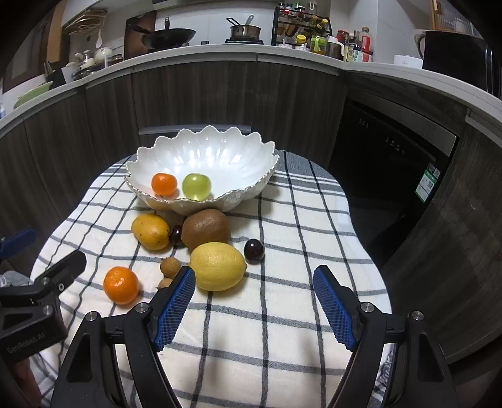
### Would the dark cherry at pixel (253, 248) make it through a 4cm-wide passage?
yes

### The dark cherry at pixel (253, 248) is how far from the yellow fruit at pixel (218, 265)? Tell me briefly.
6cm

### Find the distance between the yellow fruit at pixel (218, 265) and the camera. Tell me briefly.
It's roughly 18cm from the lens.

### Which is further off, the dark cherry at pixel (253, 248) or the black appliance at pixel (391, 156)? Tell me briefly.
The black appliance is further away.

